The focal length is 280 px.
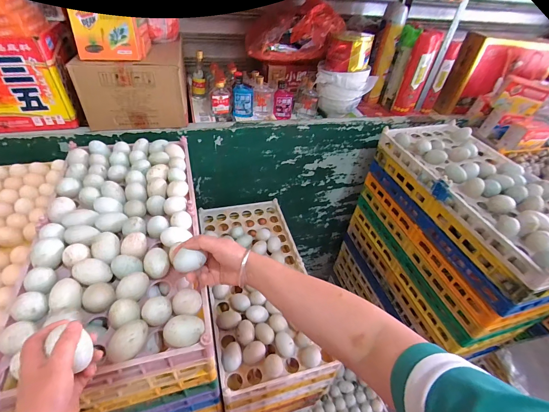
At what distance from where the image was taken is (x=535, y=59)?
0.983m

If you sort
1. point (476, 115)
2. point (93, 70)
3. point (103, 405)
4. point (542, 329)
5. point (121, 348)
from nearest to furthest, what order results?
1. point (121, 348)
2. point (103, 405)
3. point (93, 70)
4. point (542, 329)
5. point (476, 115)

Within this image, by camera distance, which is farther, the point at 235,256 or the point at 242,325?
the point at 242,325

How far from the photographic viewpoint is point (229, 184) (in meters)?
1.007

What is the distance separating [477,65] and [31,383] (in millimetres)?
1421

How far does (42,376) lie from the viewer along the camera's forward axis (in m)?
0.301

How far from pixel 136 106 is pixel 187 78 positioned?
0.386 metres

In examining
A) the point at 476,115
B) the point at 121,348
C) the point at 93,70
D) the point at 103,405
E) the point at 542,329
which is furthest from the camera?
the point at 476,115

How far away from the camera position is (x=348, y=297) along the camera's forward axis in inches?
15.01

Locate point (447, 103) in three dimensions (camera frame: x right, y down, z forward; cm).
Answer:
(67.8, -40.3, 110.7)

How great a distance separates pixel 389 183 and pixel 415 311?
412 mm

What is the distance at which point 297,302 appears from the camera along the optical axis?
15.58 inches

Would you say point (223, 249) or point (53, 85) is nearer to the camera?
point (223, 249)

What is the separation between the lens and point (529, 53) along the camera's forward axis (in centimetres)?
98.1

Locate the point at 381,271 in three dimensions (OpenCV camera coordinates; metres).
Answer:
(0.386, 0.236, 1.025)

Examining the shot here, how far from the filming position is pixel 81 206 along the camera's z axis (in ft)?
2.017

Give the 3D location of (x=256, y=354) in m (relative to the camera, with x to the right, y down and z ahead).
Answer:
(-0.043, 0.352, 0.670)

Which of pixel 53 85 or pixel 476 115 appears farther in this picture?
pixel 476 115

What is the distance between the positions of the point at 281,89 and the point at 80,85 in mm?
559

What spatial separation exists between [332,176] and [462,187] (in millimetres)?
428

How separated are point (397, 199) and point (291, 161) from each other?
1.206 feet

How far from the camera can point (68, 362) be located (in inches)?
12.51

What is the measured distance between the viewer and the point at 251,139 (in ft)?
2.950
